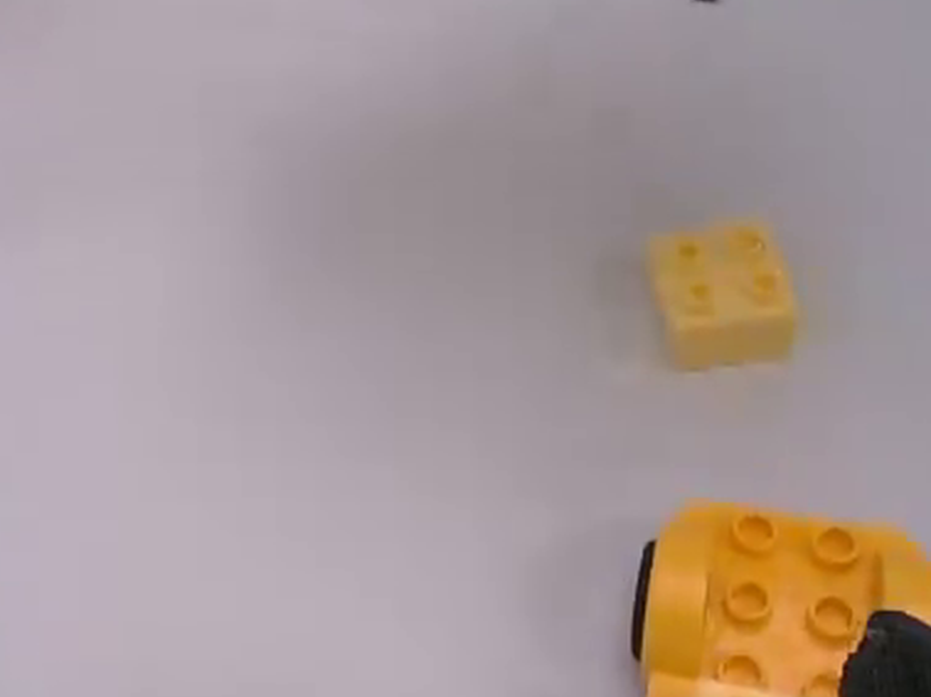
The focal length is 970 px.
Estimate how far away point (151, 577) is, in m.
0.264
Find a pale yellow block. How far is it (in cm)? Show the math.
Pixel: (717, 279)
Endpoints: (710, 227), (738, 363)
Size in the image = sqrt((738 - 710)**2 + (363 - 227)**2) = 139 px
Actual size ~ 4.0 cm
Depth = focal length * actual size / size in the image = 970 * 4.0 / 139 = 27.9 cm
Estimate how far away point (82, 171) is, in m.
0.400
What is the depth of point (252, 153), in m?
0.381
